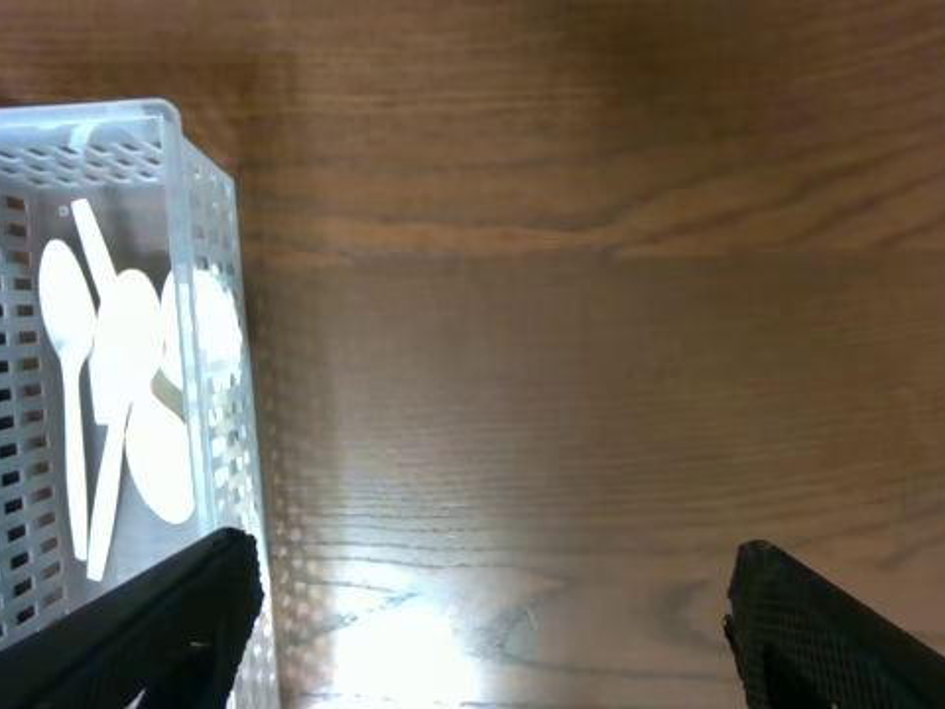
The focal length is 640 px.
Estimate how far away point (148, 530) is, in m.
0.343
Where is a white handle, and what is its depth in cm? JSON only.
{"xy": [73, 430], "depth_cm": 33.2}
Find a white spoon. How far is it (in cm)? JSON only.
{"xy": [130, 331], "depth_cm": 32.3}
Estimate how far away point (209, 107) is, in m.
0.335
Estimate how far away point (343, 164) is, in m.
0.338
